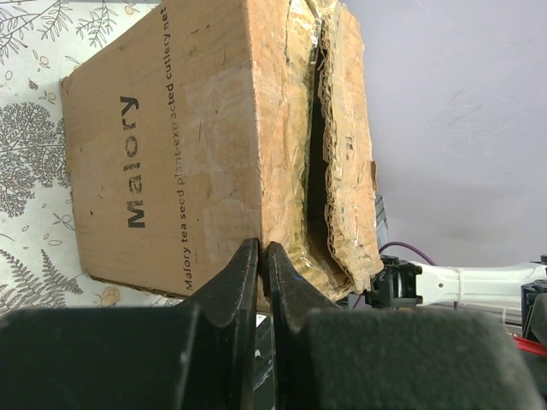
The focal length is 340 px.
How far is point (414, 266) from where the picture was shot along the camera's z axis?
1.667 feet

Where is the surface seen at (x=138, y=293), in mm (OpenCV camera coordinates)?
(-124, 82, 323)

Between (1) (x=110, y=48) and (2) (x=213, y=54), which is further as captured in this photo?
(1) (x=110, y=48)

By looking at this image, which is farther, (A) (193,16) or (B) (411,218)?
(B) (411,218)

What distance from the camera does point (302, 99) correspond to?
0.165m

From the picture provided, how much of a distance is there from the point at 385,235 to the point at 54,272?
0.733 meters

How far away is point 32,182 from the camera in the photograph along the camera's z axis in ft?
0.843

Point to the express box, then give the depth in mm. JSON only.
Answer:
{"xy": [171, 154], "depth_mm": 173}

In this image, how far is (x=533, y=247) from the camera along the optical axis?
0.669 m

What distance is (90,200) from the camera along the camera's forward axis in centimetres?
25.2

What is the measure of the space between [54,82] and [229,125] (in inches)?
8.45

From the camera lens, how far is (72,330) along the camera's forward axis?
3.2 centimetres

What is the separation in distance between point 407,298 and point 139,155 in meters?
0.455

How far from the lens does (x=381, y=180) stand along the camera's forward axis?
79.0 cm

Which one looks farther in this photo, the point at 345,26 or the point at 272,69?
the point at 345,26

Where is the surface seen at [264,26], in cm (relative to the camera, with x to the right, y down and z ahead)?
(-0.1, -7.5, 13.8)

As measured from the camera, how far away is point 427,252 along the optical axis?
801 millimetres

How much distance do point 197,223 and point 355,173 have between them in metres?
0.096
